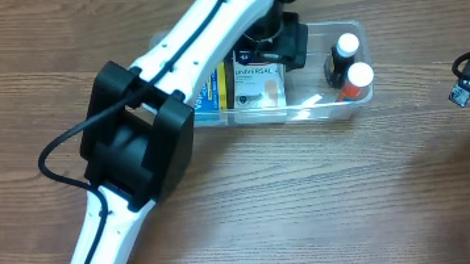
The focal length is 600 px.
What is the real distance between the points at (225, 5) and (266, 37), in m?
0.182
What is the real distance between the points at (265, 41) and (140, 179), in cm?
27.9
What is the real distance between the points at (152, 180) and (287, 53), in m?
0.295
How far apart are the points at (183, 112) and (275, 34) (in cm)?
27.7
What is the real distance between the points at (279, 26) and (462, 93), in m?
0.233
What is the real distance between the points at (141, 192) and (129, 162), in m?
0.031
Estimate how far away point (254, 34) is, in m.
0.745
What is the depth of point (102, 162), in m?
0.564
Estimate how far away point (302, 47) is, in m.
0.801
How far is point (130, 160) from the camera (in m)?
0.553
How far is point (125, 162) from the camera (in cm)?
55.4
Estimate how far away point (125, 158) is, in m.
0.554
